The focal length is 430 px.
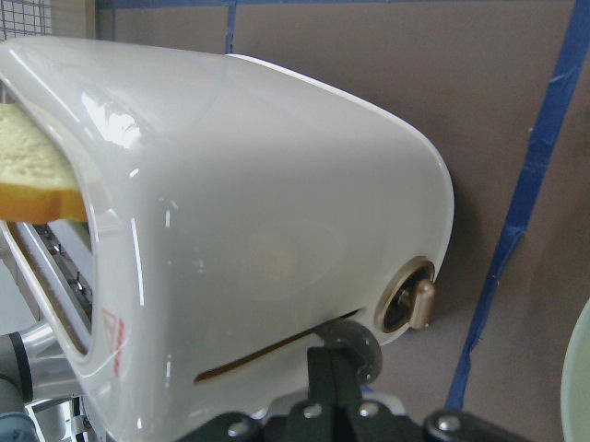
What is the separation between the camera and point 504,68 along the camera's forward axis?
19.1 cm

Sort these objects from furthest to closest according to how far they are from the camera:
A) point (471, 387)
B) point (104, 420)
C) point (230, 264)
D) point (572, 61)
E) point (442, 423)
point (471, 387)
point (572, 61)
point (104, 420)
point (230, 264)
point (442, 423)

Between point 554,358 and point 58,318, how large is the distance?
0.739ft

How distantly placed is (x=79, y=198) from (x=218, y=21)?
0.246 meters

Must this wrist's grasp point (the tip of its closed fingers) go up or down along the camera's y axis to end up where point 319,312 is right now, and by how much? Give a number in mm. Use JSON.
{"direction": "up", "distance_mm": 25}

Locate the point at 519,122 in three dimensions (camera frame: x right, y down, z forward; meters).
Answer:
(0.098, -0.043, 0.190)

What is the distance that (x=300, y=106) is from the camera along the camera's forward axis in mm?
186

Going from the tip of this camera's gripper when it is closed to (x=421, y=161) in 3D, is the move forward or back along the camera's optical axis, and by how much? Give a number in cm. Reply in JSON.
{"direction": "forward", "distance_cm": 3.0}

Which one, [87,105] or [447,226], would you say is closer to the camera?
[87,105]

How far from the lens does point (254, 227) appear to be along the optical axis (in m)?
0.131

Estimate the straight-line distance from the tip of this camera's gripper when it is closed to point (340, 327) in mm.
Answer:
20

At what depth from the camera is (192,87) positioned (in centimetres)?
17.5

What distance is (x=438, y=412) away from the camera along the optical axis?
11.0cm

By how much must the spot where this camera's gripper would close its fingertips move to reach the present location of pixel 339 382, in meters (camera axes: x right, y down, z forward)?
(0.001, -0.010, -0.029)

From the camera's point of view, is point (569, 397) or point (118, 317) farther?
point (569, 397)

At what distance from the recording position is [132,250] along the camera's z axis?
0.387 feet

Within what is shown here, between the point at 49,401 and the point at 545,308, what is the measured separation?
759 mm

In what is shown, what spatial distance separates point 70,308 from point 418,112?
195 mm

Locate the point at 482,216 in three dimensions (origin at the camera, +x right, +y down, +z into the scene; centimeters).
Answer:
(8.9, -0.1, 20.7)

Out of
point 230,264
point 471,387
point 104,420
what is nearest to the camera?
point 230,264

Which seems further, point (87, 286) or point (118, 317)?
point (87, 286)

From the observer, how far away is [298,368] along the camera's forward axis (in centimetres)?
16.2

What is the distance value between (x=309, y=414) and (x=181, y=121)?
0.096 metres

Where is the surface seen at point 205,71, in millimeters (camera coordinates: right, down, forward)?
(-47, -73, 212)

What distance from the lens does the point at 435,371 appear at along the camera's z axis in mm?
238

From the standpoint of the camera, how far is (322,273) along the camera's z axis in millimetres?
151

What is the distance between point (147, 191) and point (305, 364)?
90 mm
